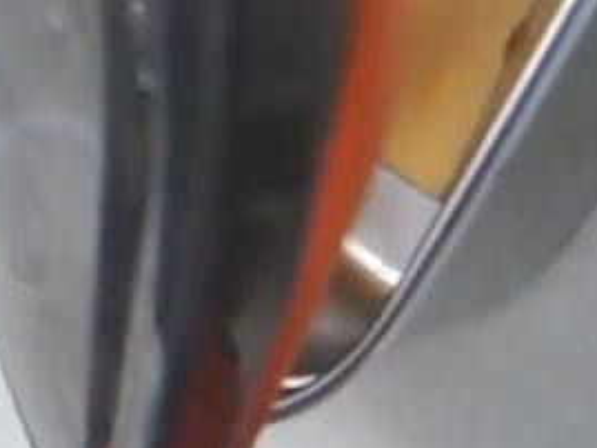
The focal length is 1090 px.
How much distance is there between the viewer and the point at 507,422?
19.5 cm

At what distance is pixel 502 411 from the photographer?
19.5 centimetres

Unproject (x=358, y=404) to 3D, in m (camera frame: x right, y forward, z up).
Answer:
(0.012, 0.215, -0.035)

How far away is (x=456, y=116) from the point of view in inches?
7.50

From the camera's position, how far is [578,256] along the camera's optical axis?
18.7 cm

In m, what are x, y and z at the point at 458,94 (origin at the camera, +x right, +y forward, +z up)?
(0.026, 0.188, 0.021)

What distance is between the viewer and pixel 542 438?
0.190 m

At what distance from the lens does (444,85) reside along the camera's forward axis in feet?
0.607

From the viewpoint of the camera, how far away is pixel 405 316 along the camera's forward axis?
0.135 m

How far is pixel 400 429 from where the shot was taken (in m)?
0.208

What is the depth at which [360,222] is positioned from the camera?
0.702ft

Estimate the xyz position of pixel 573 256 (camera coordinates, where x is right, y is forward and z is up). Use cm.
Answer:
(4.4, 18.8, -0.6)
